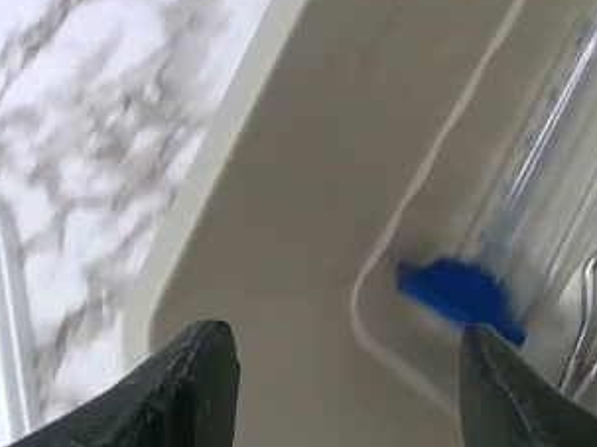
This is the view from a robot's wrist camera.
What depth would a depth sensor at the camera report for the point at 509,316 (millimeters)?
323
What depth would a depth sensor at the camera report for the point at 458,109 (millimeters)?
307
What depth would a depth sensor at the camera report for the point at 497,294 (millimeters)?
317
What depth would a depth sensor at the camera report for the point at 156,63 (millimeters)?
446
